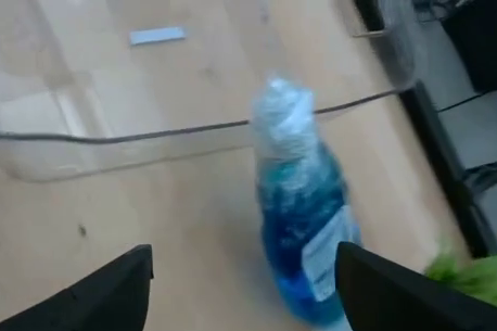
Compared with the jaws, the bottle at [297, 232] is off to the right.
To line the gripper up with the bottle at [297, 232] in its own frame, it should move 3.8 centimeters to the right and 2.8 centimeters down.
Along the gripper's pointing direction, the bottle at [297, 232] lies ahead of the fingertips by 7.3 centimeters.
